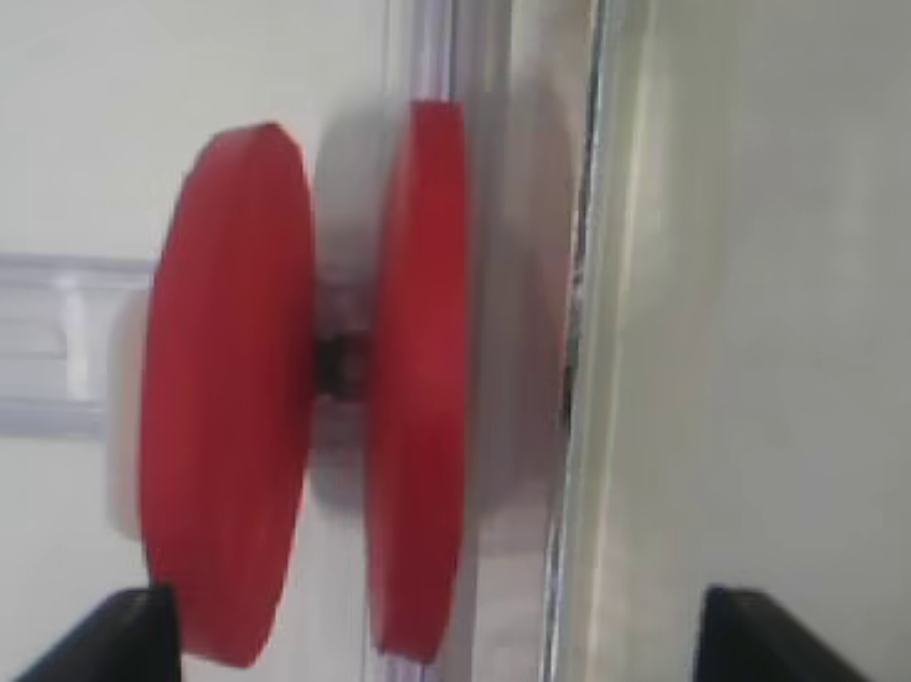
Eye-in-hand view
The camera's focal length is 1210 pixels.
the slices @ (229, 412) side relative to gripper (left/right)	left
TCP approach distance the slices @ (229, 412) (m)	0.04
